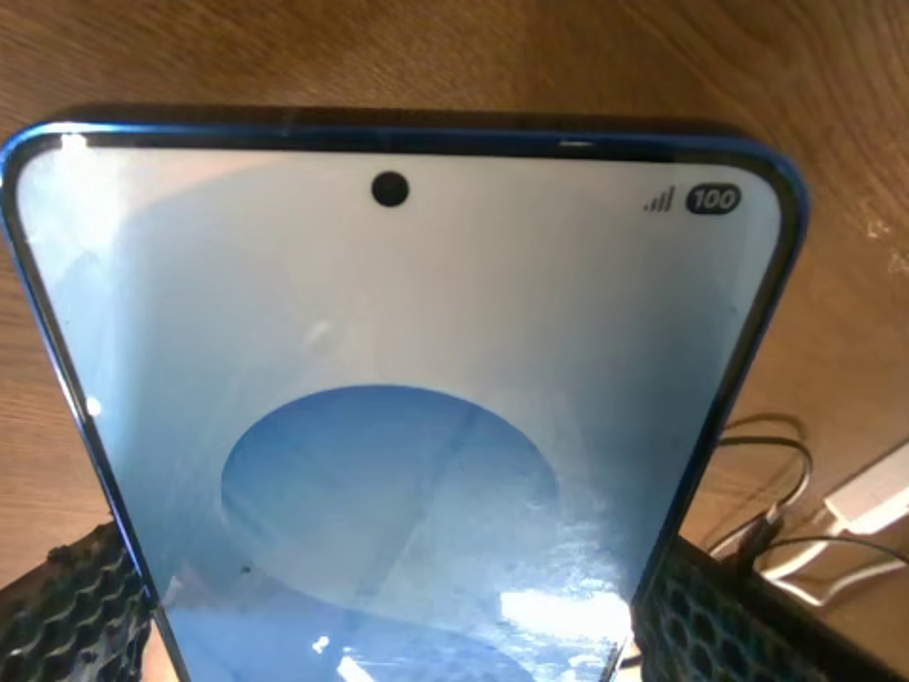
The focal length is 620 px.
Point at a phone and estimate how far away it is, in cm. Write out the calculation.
Location: (400, 328)
Edge pixels: (67, 396), (733, 396)
Apparent size = 733 - 67 = 666 px
True size: about 7.6 cm
Depth = focal length * true size / apparent size = 620 * 7.6 / 666 = 7.1 cm
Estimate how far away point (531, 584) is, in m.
0.086
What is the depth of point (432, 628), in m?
0.092
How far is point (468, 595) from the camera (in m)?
0.088
